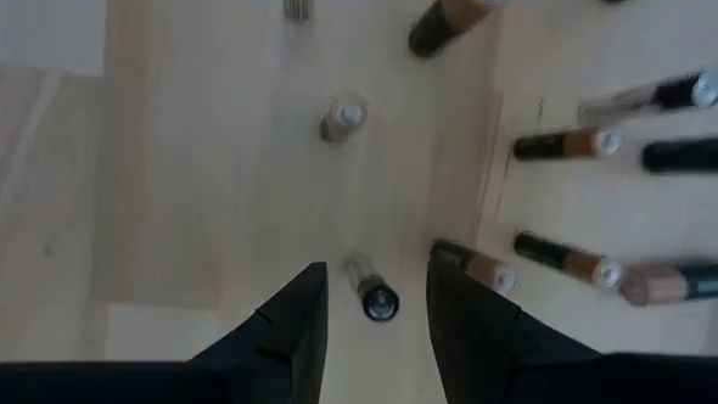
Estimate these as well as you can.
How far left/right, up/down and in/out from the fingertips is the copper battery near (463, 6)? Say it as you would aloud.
Right two centimetres; up seven centimetres; forward two centimetres.
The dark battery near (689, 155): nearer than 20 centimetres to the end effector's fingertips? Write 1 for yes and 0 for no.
1
